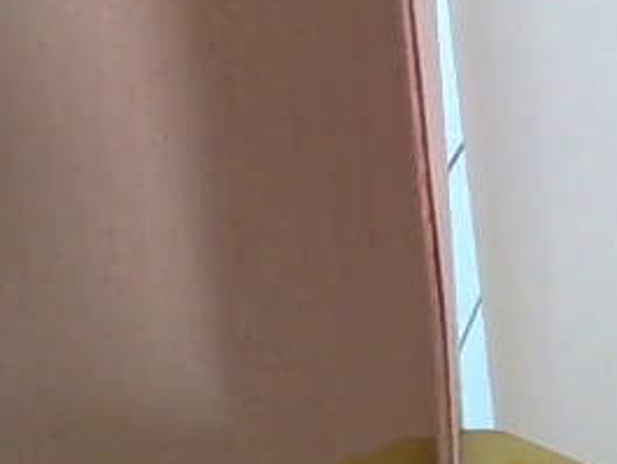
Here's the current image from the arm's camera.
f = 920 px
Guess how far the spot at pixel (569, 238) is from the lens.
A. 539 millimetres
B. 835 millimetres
A
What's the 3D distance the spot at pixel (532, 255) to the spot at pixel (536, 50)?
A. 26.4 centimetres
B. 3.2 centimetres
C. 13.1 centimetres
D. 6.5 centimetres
C
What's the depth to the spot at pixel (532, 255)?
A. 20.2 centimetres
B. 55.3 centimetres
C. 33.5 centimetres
B
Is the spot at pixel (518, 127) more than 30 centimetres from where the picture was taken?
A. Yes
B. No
A
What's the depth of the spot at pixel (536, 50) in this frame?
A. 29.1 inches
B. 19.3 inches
B
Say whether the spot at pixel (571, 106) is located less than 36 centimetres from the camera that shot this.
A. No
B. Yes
A
